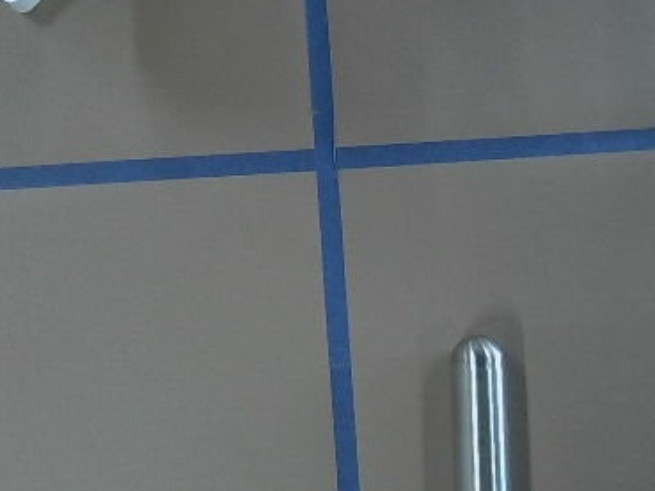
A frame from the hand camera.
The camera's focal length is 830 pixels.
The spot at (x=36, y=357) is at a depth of 37 centimetres.
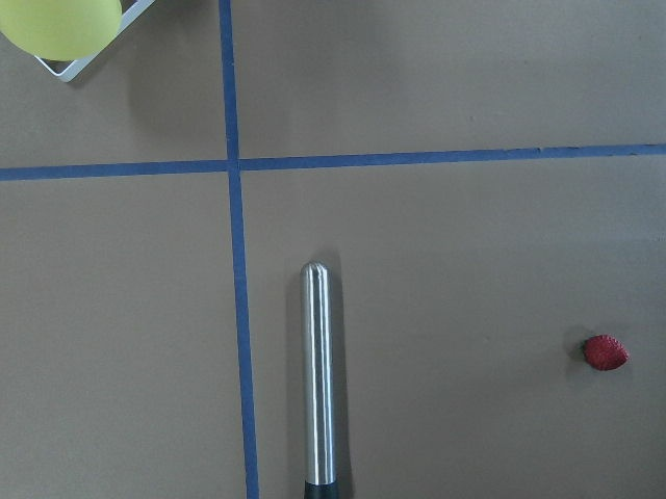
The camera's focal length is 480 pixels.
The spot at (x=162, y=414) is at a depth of 39 centimetres.
